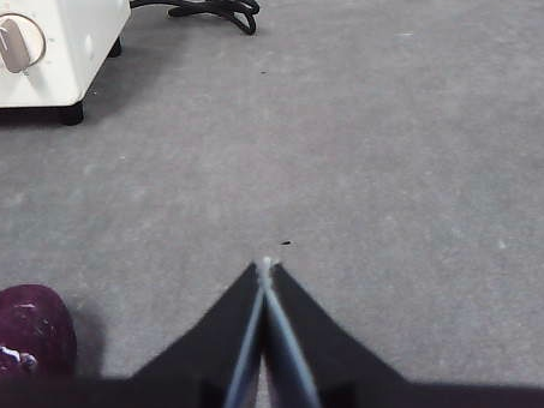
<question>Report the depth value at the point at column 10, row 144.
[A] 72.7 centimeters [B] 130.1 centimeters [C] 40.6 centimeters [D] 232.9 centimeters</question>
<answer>C</answer>
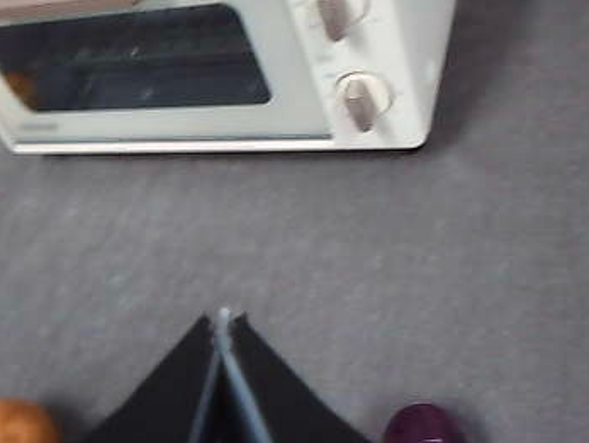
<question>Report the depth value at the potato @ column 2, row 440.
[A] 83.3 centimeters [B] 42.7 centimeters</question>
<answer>B</answer>
